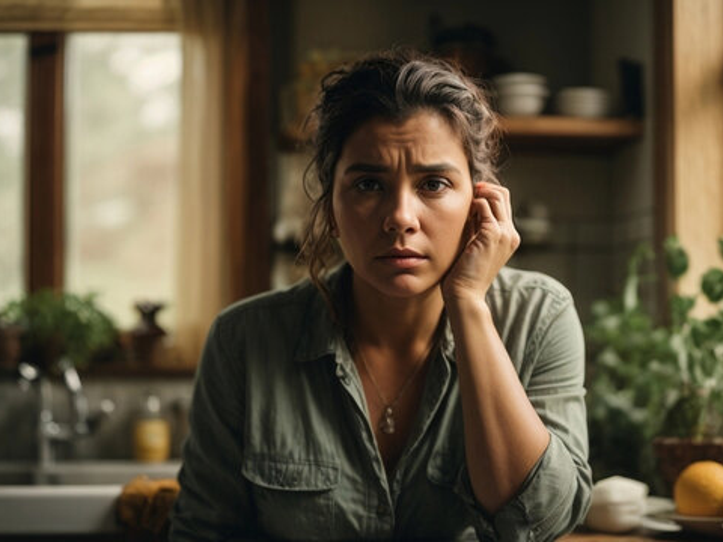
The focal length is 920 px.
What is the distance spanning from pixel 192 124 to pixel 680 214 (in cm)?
153

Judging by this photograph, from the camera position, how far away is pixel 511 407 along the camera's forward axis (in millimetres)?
1256

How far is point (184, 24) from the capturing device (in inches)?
116

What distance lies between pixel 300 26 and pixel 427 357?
1.82 meters

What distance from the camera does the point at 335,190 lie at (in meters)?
1.39

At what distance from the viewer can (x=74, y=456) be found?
2.87 metres

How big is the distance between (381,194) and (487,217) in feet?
0.55

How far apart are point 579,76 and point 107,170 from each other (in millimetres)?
1608

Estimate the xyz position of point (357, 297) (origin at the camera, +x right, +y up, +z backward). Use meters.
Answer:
(-0.01, -0.04, -1.49)

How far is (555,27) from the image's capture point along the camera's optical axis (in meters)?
3.07

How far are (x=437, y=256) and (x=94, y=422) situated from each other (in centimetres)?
176

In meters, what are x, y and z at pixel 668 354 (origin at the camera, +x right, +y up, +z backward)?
(0.70, -0.19, -2.06)

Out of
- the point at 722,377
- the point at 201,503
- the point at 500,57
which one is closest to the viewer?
the point at 201,503

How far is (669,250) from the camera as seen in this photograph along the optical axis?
6.62 feet

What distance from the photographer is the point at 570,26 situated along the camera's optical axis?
10.0 feet

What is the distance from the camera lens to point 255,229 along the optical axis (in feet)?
9.59

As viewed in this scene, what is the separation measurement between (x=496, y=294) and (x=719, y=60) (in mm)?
1282

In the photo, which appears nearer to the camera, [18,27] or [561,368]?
[561,368]

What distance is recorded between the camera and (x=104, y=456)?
288 centimetres

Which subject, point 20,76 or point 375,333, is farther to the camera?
point 20,76

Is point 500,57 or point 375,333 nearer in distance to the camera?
point 375,333

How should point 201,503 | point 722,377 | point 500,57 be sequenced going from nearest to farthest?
point 201,503, point 722,377, point 500,57

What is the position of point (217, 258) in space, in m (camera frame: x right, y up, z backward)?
(-0.46, 0.04, -2.94)
